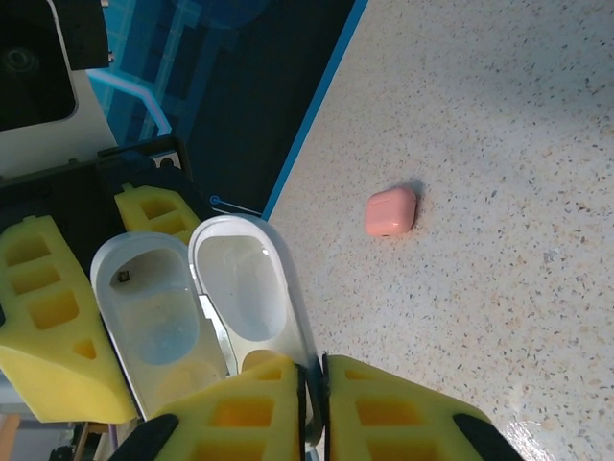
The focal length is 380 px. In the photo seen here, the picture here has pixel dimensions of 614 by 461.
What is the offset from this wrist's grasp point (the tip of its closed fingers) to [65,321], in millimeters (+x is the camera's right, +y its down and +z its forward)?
(-65, -12, 5)

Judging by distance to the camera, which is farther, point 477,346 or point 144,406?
point 477,346

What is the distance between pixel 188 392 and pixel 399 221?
26.1 cm

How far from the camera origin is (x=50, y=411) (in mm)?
97

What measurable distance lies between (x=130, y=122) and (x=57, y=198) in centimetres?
54.9

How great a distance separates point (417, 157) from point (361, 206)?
0.09m

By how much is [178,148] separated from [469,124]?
0.24 m

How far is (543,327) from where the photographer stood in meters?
0.22

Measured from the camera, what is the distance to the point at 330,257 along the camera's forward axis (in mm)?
451

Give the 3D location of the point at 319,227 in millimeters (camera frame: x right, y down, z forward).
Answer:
(15, -10, 495)

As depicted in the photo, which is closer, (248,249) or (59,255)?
(248,249)

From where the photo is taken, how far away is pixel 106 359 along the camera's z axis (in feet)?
0.29

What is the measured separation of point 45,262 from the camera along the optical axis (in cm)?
10.4

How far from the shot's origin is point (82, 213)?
13.2 centimetres

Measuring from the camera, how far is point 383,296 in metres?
0.35

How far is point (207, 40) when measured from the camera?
0.58 metres

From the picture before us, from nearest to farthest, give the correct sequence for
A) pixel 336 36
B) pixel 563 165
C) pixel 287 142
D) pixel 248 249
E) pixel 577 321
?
pixel 248 249
pixel 577 321
pixel 563 165
pixel 336 36
pixel 287 142

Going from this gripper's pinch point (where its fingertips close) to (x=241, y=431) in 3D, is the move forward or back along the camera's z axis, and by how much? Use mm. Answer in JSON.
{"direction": "back", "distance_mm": 35}

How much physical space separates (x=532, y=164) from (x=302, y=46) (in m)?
0.49

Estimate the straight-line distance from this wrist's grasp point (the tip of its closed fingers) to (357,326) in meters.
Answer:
0.29

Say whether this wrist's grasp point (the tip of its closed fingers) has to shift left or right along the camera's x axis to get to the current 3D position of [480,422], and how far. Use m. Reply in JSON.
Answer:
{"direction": "right", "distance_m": 0.026}

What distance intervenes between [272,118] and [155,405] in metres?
0.63

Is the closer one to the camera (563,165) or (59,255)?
(59,255)

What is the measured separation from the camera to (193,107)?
0.62 meters

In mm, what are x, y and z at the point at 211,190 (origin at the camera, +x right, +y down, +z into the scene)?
(-181, -82, 701)

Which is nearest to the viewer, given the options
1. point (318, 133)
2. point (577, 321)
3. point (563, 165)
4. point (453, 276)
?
point (577, 321)

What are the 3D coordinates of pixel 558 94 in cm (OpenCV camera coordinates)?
(16.6, -9.2, 24.6)
